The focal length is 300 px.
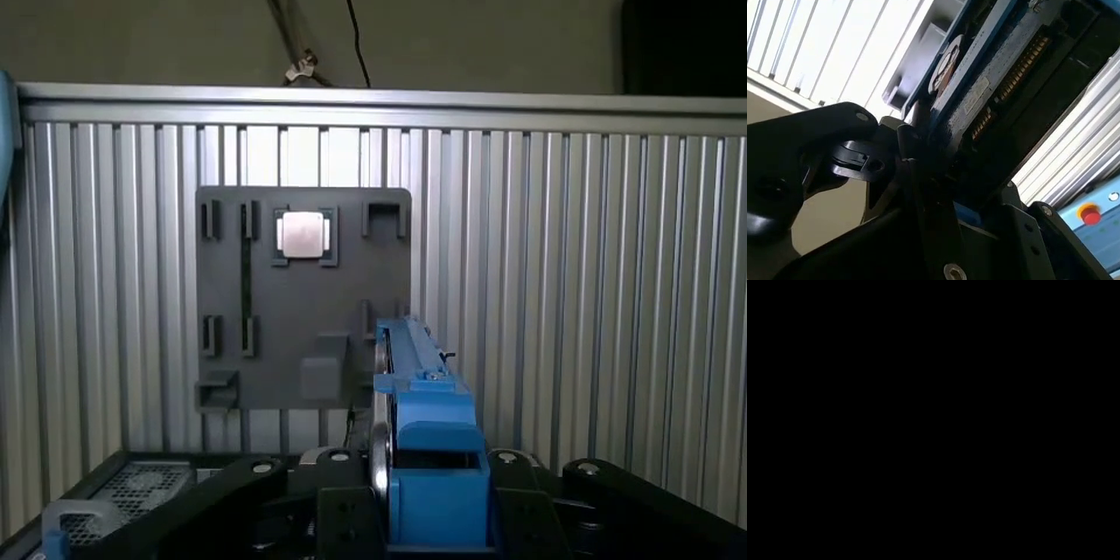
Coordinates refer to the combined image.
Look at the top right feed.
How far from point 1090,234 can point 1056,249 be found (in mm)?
516

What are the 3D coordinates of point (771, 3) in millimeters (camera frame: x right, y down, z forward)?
(-217, -183, 404)

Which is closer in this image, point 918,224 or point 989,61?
point 918,224

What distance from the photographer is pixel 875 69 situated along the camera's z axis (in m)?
0.442

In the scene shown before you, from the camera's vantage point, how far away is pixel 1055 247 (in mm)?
102

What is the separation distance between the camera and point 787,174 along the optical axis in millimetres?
70

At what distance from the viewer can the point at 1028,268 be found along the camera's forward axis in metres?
0.075

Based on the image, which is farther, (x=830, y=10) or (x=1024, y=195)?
(x=1024, y=195)

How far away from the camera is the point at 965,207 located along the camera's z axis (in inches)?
4.31

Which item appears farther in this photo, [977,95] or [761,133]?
[977,95]

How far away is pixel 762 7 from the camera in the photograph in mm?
407

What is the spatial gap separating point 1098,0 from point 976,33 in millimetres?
69

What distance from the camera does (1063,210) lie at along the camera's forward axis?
0.514 m

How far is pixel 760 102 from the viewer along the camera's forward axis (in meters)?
1.339

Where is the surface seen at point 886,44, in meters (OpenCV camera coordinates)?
(-0.066, -0.134, 0.425)

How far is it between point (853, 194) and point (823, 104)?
1.000 m

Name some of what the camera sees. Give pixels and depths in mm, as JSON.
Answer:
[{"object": "disk", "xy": [993, 78], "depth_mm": 103}]

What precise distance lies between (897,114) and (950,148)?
376 mm
